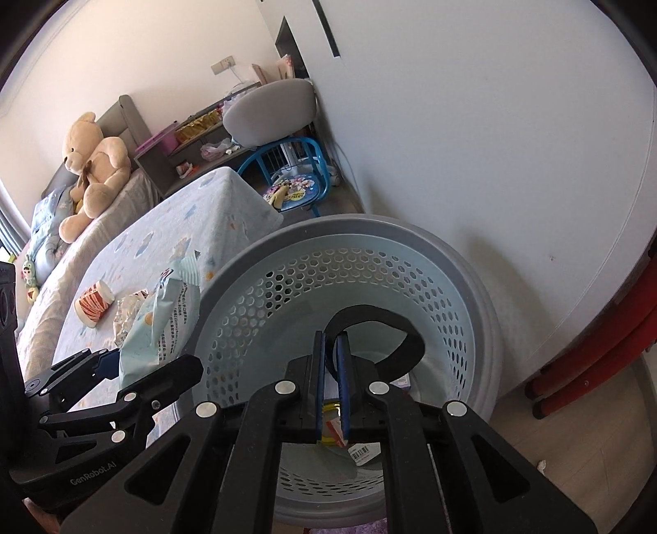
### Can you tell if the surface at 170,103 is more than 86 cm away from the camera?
yes

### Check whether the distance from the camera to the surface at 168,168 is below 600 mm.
no

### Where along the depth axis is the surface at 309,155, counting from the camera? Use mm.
968 mm

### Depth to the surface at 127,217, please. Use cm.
104.1 cm

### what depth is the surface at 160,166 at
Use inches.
47.4 in

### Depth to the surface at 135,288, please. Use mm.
359 mm

